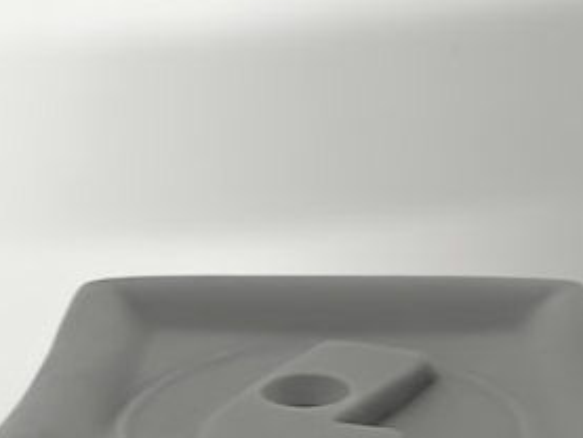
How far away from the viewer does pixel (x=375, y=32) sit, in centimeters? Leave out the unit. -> 22.1
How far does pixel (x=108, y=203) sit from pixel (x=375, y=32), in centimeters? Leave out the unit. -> 6.8
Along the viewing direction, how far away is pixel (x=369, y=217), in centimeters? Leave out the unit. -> 23.1
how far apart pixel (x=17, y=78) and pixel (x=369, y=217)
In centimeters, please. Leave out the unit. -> 7.9
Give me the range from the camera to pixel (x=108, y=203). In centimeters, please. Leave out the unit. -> 23.3
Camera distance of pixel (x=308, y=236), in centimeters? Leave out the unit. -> 23.3
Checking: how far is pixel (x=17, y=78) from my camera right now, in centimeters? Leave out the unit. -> 22.7
